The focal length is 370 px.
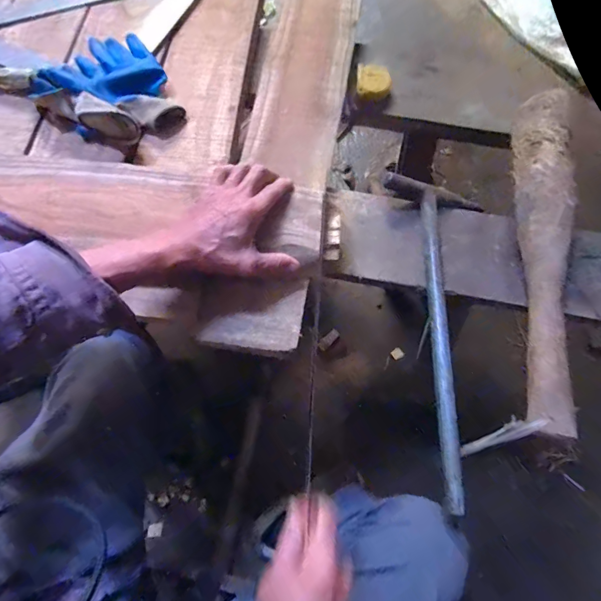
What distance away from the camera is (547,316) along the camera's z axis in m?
0.446

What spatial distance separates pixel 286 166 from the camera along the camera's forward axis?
1.688 ft

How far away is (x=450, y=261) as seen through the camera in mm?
516

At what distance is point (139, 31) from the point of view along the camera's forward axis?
0.592 meters

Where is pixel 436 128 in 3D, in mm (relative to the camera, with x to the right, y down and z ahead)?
(231, -292, 634)

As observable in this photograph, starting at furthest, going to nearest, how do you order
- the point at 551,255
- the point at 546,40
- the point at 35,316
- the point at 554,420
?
the point at 546,40
the point at 551,255
the point at 554,420
the point at 35,316

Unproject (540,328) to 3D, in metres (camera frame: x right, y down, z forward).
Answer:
(0.286, 0.033, 0.446)

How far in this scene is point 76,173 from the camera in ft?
1.531

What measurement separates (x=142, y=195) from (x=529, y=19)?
63.30 inches

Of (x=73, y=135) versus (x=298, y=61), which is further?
(x=298, y=61)

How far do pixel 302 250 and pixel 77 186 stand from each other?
0.291 metres

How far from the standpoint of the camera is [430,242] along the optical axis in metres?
0.510

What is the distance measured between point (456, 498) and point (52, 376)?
1.553 feet

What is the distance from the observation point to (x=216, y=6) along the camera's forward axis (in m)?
0.608

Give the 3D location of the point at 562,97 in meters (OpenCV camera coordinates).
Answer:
(0.357, -0.277, 0.509)

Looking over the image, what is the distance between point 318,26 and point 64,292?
57.1 cm

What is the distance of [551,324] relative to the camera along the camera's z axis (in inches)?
17.42

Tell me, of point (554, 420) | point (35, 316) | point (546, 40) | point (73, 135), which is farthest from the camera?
point (546, 40)

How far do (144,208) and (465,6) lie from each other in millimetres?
1553

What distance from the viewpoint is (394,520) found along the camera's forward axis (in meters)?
0.427

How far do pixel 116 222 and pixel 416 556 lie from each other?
50.0cm

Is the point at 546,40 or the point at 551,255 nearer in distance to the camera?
the point at 551,255

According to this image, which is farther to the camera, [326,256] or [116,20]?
[116,20]
